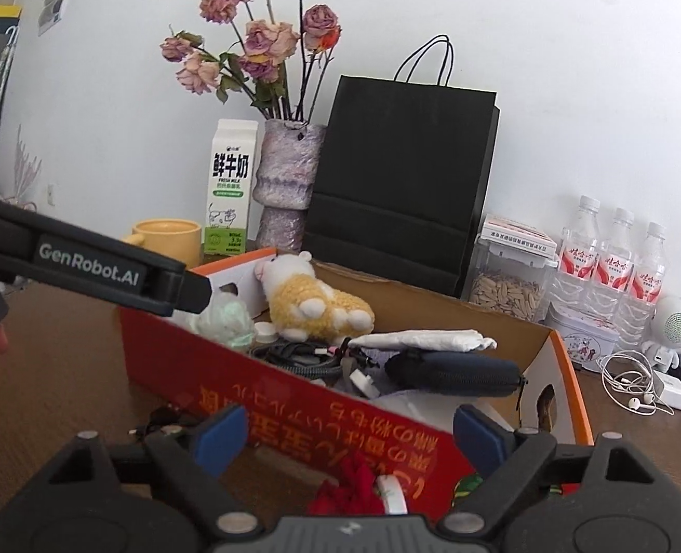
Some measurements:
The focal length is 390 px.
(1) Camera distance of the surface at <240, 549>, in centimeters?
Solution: That's 4.5 centimeters.
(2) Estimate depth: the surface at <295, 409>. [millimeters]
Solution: I'd say 203 millimeters.
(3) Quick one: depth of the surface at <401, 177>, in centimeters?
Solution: Around 53.7 centimeters.
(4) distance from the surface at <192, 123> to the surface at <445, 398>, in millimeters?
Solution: It's about 867 millimeters.
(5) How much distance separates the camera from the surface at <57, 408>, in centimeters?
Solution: That's 21.6 centimeters.
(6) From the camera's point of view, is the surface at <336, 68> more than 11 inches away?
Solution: Yes
